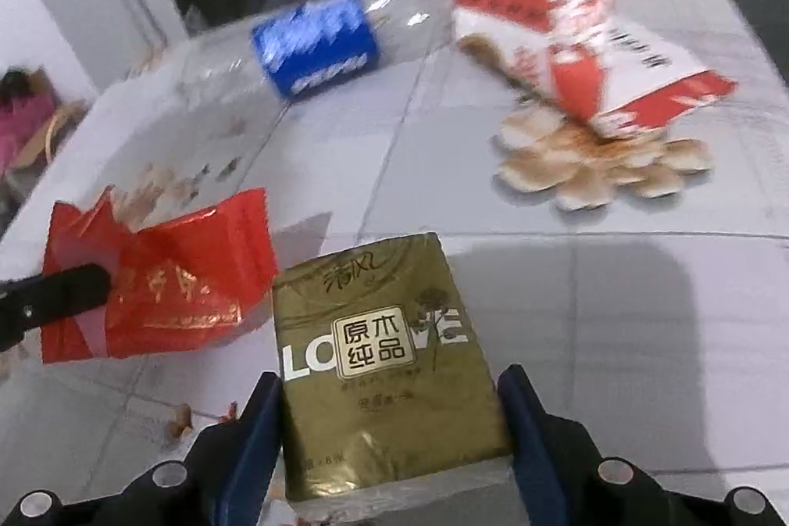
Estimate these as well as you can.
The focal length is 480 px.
Does the width of the gold tissue pack at pixel x=383, y=364 exceed 3 centimetres? Yes.
I'm wondering how far the blue label at pixel x=315, y=48 is from the gold tissue pack at pixel x=383, y=364. Somewhere around 24.8 centimetres.
